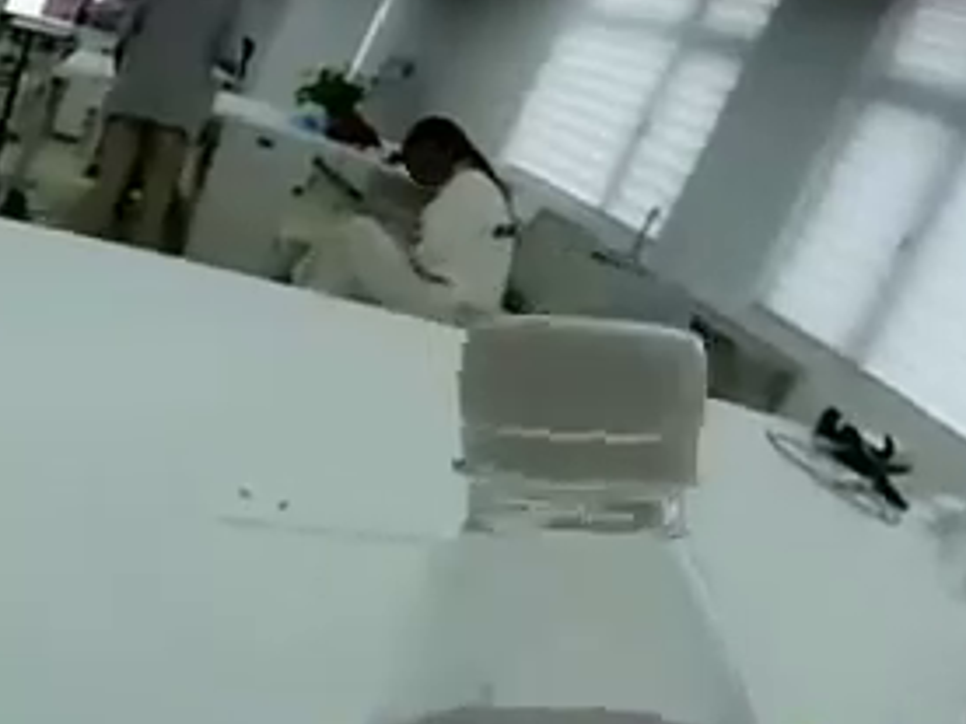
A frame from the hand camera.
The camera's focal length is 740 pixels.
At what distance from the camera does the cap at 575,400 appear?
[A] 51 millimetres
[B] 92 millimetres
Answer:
[B] 92 millimetres
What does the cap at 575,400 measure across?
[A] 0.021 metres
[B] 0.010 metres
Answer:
[A] 0.021 metres
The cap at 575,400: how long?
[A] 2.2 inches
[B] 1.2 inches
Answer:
[B] 1.2 inches
